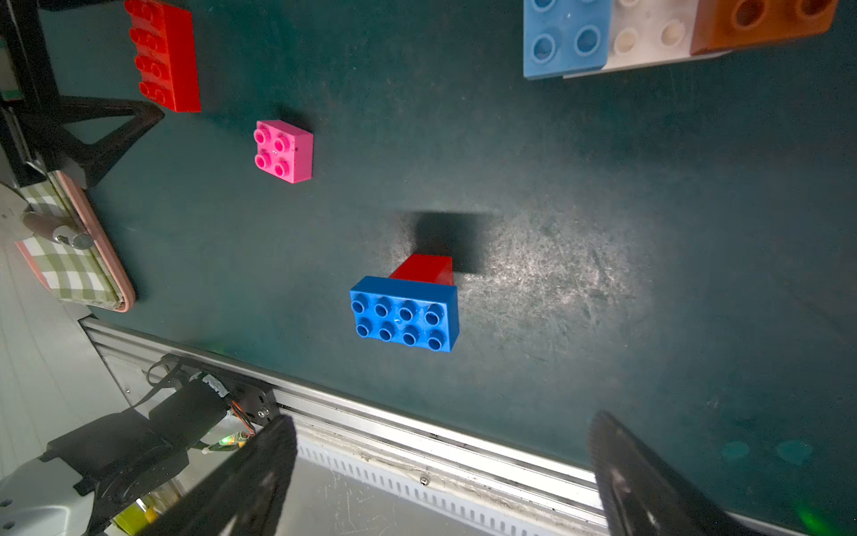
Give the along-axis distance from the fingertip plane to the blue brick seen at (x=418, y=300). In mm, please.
81 mm
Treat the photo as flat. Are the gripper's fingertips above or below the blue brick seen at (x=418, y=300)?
below
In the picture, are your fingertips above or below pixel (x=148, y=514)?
above
